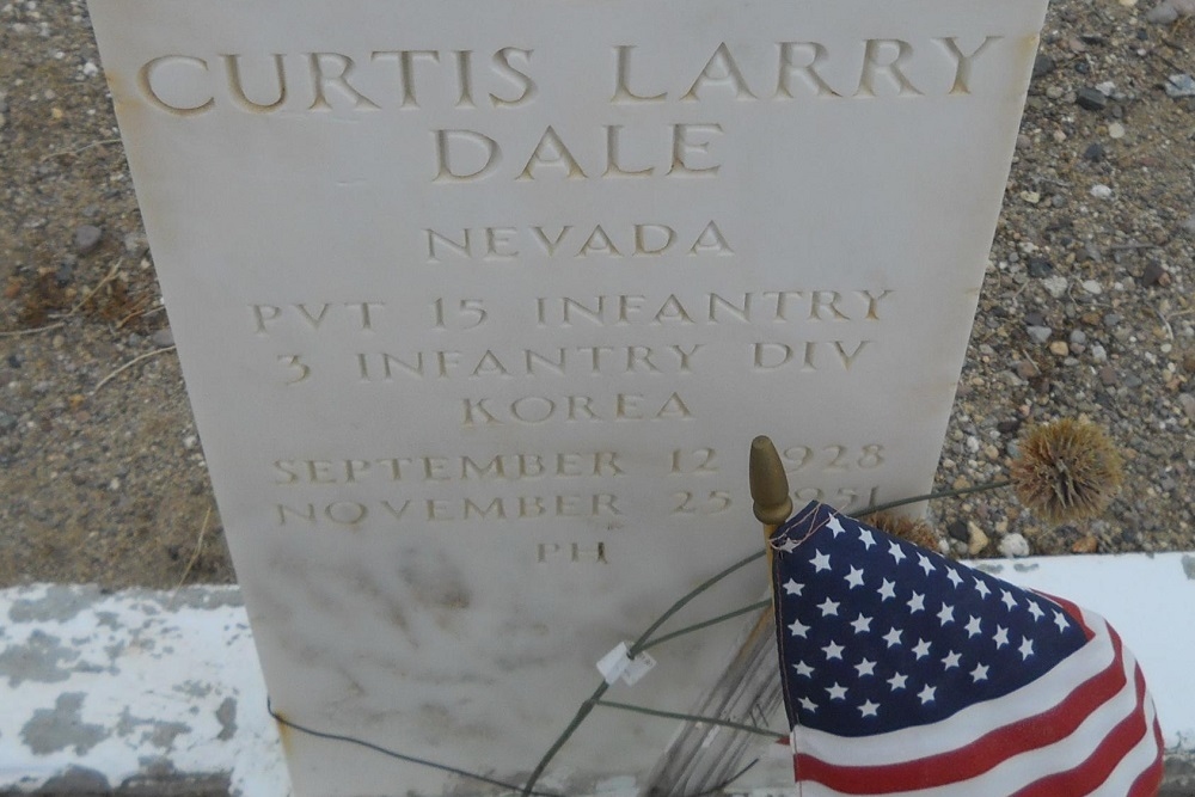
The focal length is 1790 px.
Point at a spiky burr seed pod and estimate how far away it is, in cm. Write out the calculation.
Location: (1066, 471)
Endpoints: (1012, 483), (1120, 459)
Size in the image = √((1120 - 1012)² + (483 - 459)²) = 111 px
Actual size ≈ 3.8 cm
Depth = focal length × actual size / size in the image = 1790 × 3.8 / 111 = 61.3 cm
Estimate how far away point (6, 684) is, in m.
0.740
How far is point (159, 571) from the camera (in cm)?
85.8
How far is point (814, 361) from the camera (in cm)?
61.0
